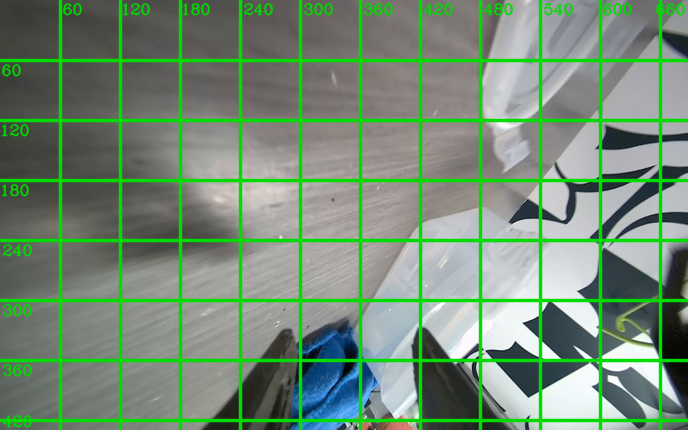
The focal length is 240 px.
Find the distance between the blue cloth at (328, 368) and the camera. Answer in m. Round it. Roughly 0.19 metres.
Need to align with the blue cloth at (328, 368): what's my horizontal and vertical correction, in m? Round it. Shift 0.02 metres to the left and 0.11 metres down.
